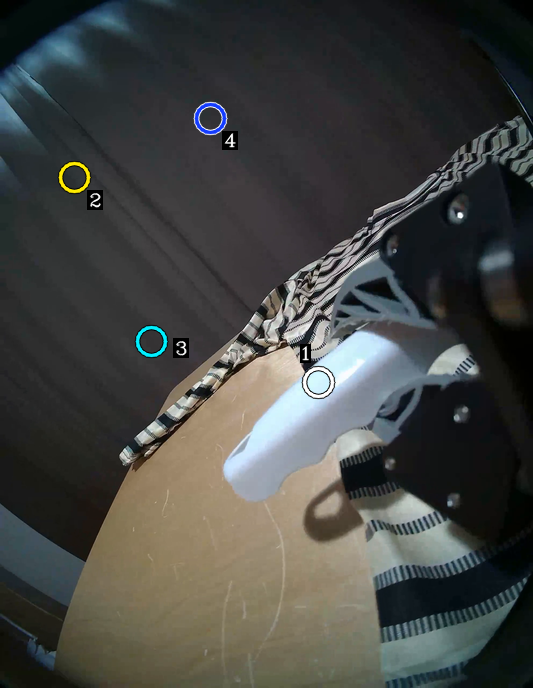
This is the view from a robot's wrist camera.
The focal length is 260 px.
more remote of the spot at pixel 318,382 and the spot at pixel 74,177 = the spot at pixel 74,177
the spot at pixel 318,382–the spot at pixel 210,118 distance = 1133 mm
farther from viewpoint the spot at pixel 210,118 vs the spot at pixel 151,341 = the spot at pixel 151,341
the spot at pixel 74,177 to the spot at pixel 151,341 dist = 734 mm
